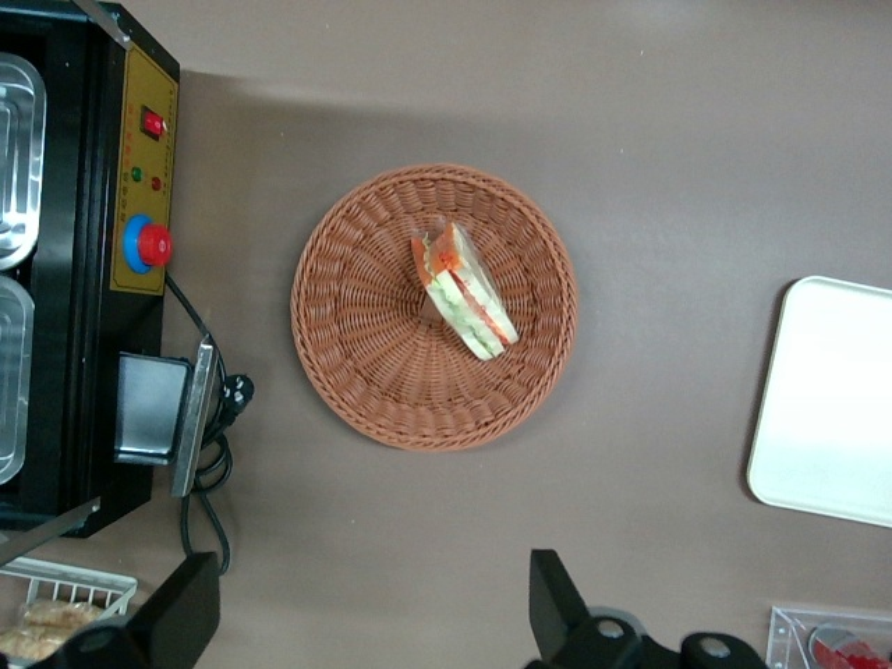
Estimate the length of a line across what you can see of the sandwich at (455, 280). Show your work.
Physical size ~ 13.9 cm
Edges: (433, 238), (496, 356)
Apparent size = sqrt((496 - 433)**2 + (356 - 238)**2) = 134 px
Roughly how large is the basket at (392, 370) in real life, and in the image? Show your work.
Physical size ~ 29.3 cm
Edges: (433, 165), (433, 450)
Apparent size = 450 - 165 = 285 px
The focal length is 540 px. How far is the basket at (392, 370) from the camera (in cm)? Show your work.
Distance from the camera = focal length * physical size / apparent size = 540 * 29.3 / 285 = 55.5 cm
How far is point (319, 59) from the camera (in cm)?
59.5
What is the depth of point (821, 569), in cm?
62.0
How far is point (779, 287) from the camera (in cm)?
61.2
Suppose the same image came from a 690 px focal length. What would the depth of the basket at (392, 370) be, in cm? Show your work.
Distance from the camera = focal length * physical size / apparent size = 690 * 29.3 / 285 = 70.9 cm
